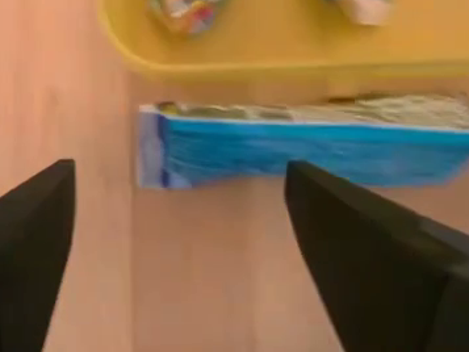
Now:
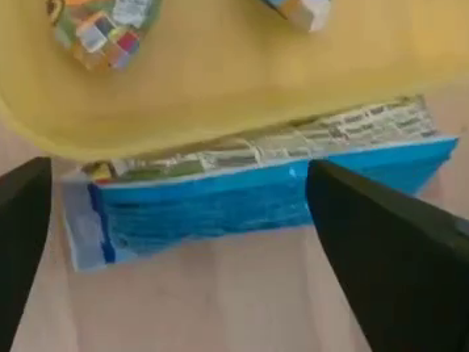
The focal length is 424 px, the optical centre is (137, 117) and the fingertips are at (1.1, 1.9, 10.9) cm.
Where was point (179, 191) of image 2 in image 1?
[226, 129]
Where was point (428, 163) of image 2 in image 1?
[456, 150]
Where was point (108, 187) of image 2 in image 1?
[172, 117]
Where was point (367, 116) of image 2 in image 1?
[407, 104]
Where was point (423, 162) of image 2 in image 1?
[450, 146]
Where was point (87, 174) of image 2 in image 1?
[158, 109]
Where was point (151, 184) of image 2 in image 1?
[205, 120]
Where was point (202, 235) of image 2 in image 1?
[243, 172]
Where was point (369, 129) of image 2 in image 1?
[406, 114]
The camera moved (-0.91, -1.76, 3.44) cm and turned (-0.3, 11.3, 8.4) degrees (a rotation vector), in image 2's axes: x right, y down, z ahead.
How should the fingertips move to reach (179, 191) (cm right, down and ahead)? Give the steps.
In image 1: (226, 129)
Lens distortion: small
Corrected for the turn = (226, 129) rotated by (0.3, -11.3, -8.4) degrees = (142, 120)
Parallax in y = 120 − 191 = -71 px
Pixels from centre = 120 − 117 = 3 px
Depth = (focal length × move down − pixels from centre × move ahead) / parallax = (424 × (-1.76) − 3 × 3.44) / (-71) = (-746.24 − 10.32) / (-71) = -756.56 / (-71) = 10.7 cm
Right of the camera = (x − centre x) × depth / focal length = (179 − 137) × 10.7 / 424 = 1.1 cm
Down from the camera = (y − centre y) × depth / focal length = (191 − 117) × 10.7 / 424 = 1.9 cm
From the fingertips = (right, down, depth) − fingertips = (1.1, 1.9, 10.7) − (1.1, 1.9, 10.9) = (0.0, 0.0, -0.2) cm
Would closing now pinch that exact spot? yes
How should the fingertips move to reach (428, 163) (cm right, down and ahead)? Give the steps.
In image 1: (456, 150)
Lens distortion: small
Corrected for the turn = (456, 150) rotated by (0.3, -11.3, -8.4) degrees = (342, 108)
Parallax in x = 342 − 428 = -86 px
Pixels from centre = 342 − 137 = 205 px
Depth = (focal length × move right − pixels from centre × move ahead) / parallax = (424 × (-0.91) − 205 × 3.44) / (-86) = (-385.84 − 705.2) / (-86) = -1091.04 / (-86) = 12.7 cm
Right of the camera = (x − centre x) × depth / focal length = (428 − 137) × 12.7 / 424 = 8.7 cm
Down from the camera = (y − centre y) × depth / focal length = (163 − 117) × 12.7 / 424 = 1.4 cm
From the fingertips = (right, down, depth) − fingertips = (8.7, 1.4, 12.7) − (1.1, 1.9, 10.9) = (7.6, -0.5, 1.8) cm
Would closing now pinch that exact spot? no
